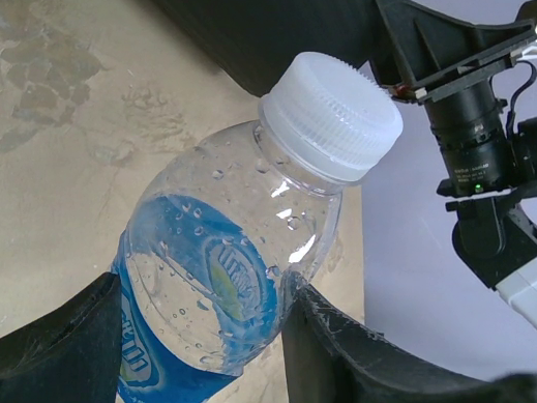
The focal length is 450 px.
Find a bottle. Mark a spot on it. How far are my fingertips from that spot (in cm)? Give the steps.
Where the fingertips would meet: pixel (205, 279), depth ≈ 14.8 cm
Bottle: pixel (229, 233), depth ≈ 10.6 cm
Forward = object depth − fingertip depth = 10.6 − 14.8 = -4.2 cm
Right of the fingertips ≈ 0.8 cm
Down from the fingertips ≈ -1.8 cm
Straight-line distance = √(forward² + right² + down²) = √((-4.2)² + 0.8² + (-1.8)²) = 4.6 cm
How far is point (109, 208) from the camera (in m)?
0.398
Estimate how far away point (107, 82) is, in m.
0.391
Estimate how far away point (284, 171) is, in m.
0.107
